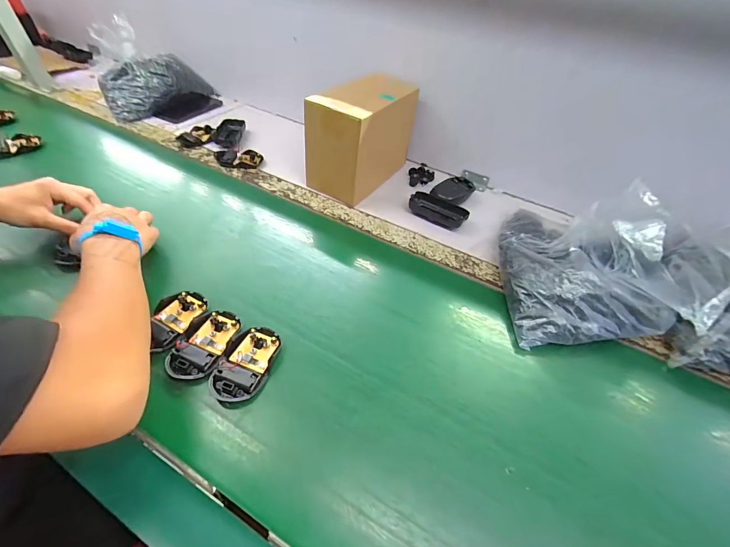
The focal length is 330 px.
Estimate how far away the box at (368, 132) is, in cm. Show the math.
Edge pixels: (355, 79), (355, 206)
Actual span ~ 24.2 cm
Span in pixels = 206 - 79 = 127 px
Depth = focal length * actual span / span in pixels = 330 * 24.2 / 127 = 62.9 cm
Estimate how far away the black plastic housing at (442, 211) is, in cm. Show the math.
Edge pixels: (409, 197), (466, 220)
Actual span ~ 11.4 cm
Span in pixels = sqrt((466 - 409)**2 + (220 - 197)**2) = 61 px
Depth = focal length * actual span / span in pixels = 330 * 11.4 / 61 = 61.7 cm
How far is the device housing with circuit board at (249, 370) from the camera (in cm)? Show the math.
Edge pixels: (271, 329), (221, 403)
Actual span ~ 10.5 cm
Span in pixels = sqrt((271 - 221)**2 + (403 - 329)**2) = 89 px
Depth = focal length * actual span / span in pixels = 330 * 10.5 / 89 = 38.9 cm
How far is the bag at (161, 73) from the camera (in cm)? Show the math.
Edge pixels: (111, 113), (208, 82)
Actual span ~ 24.9 cm
Span in pixels = sqrt((208 - 111)**2 + (113 - 82)**2) = 102 px
Depth = focal length * actual span / span in pixels = 330 * 24.9 / 102 = 80.6 cm
